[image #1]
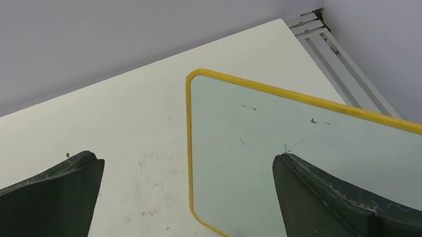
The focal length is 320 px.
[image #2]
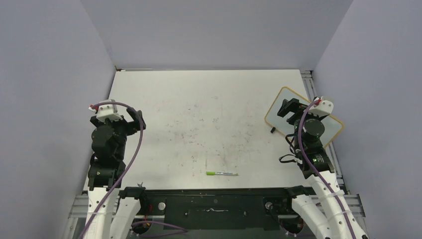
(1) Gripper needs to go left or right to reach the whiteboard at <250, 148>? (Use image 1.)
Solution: right
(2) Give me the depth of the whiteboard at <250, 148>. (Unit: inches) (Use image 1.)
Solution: 11.9 inches
